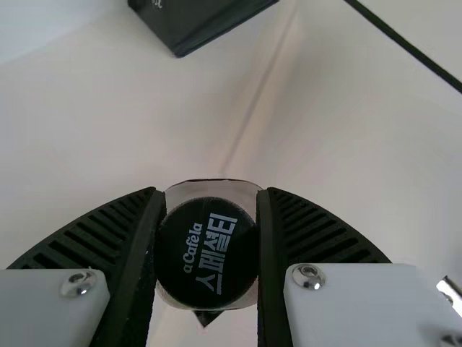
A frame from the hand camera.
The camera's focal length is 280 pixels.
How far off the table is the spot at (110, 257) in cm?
It's 23.6 cm up.
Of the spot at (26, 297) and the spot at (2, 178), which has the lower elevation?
It's the spot at (2, 178).
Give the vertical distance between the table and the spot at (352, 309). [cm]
Its height is 25.6 cm.
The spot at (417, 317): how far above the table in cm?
Its height is 25.8 cm.
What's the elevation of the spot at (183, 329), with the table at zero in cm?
Its height is 0.0 cm.
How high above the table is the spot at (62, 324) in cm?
Its height is 25.8 cm.
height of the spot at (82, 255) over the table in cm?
Its height is 23.7 cm.
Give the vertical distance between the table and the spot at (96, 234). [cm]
It's 22.9 cm up.
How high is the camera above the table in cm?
The camera is at 32.3 cm.
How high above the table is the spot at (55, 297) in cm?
Its height is 25.3 cm.
